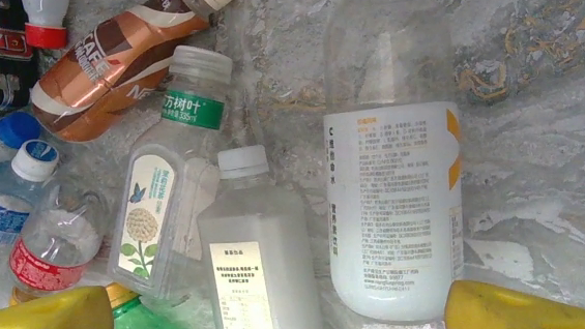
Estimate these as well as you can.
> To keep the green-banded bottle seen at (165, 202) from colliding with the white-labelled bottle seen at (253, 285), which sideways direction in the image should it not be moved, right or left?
Right
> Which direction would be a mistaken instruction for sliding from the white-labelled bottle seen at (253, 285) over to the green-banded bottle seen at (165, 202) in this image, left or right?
Right
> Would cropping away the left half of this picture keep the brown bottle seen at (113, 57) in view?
No
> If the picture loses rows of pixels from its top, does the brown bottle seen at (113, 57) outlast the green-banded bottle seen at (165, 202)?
No
